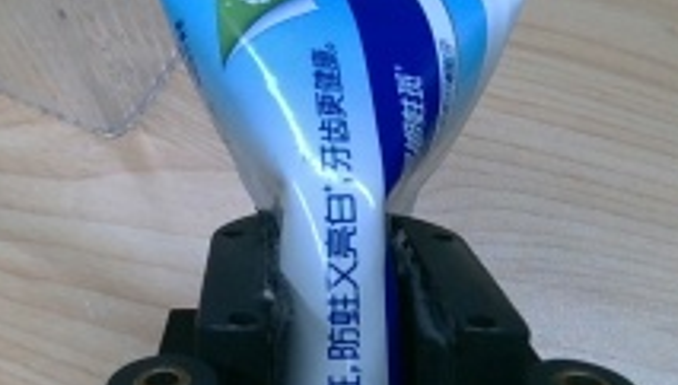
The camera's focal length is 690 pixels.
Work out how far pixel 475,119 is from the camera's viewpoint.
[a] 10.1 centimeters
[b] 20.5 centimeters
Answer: b
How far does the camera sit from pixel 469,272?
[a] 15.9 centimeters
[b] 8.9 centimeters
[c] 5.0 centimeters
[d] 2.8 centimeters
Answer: b
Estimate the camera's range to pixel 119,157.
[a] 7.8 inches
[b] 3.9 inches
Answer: a
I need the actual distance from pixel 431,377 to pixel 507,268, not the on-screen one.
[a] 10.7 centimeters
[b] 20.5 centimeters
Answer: a
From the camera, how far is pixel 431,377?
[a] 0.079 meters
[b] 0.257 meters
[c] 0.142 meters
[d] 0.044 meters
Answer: a
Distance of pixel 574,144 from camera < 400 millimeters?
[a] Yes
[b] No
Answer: a
